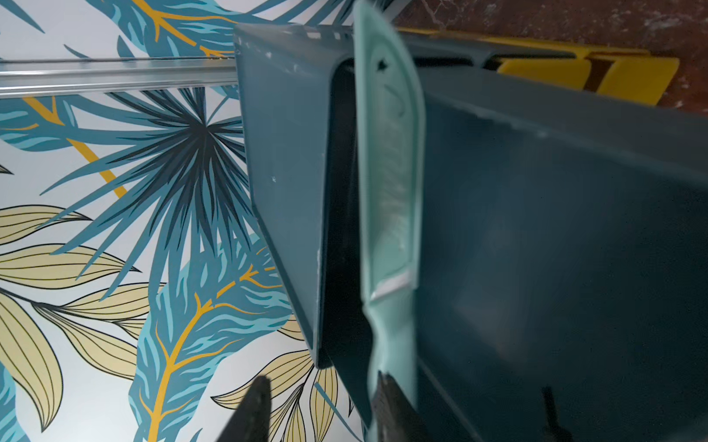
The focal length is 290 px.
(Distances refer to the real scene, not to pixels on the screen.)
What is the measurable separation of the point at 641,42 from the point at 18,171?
690 millimetres

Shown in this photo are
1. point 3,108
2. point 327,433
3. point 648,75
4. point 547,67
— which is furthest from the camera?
point 327,433

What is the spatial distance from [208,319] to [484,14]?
1.819 ft

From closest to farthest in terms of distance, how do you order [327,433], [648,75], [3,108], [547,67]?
[547,67]
[648,75]
[3,108]
[327,433]

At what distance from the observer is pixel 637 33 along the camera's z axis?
0.696ft

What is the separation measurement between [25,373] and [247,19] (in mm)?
577

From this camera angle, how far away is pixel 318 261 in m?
0.157

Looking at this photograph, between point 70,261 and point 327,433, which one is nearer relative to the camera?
point 70,261

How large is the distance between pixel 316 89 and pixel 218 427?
0.608 m

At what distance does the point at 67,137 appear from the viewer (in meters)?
0.397

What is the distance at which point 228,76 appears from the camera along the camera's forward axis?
1.591 feet

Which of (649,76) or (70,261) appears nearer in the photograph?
(649,76)

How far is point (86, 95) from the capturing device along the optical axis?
1.332ft

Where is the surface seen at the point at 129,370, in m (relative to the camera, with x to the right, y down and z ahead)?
(-0.370, 0.229, 0.440)

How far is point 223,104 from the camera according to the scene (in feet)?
1.635

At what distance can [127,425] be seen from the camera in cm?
44.1

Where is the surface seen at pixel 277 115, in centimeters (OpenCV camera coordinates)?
(-4.8, -6.1, 17.7)

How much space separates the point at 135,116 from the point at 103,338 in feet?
1.102

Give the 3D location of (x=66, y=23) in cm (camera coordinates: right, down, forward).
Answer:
(-34.7, -22.2, 31.5)

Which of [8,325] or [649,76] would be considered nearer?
[649,76]

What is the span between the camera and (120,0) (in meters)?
0.304

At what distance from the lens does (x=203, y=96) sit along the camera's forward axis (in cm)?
48.3

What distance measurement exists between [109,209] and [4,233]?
5.21 inches
